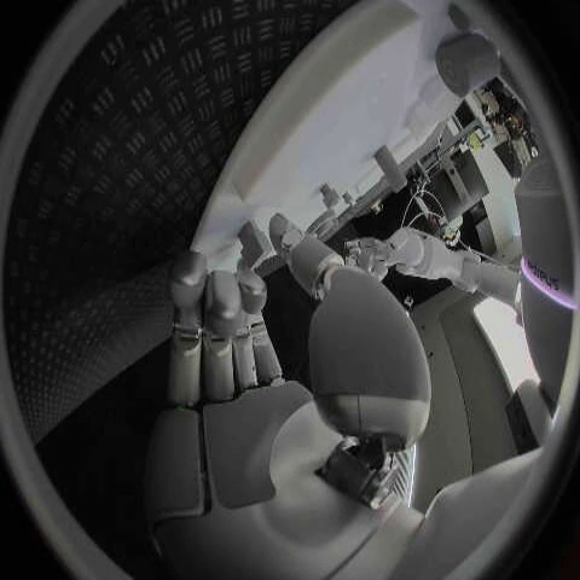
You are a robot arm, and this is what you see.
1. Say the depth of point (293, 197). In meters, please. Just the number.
0.11
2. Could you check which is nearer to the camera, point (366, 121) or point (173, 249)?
point (366, 121)
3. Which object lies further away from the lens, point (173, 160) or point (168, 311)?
point (168, 311)
